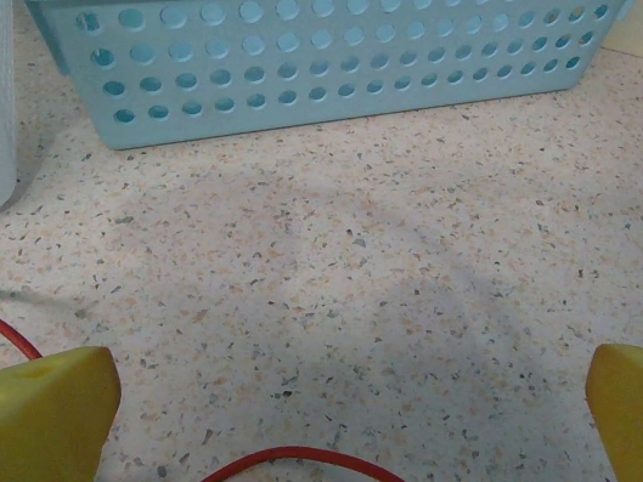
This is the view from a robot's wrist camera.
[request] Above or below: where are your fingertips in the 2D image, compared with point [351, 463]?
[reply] Above.
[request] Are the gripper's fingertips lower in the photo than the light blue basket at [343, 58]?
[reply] Yes.
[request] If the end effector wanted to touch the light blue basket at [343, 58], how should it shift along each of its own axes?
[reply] 0.1 inches left, 1.3 inches up and 6.0 inches forward.
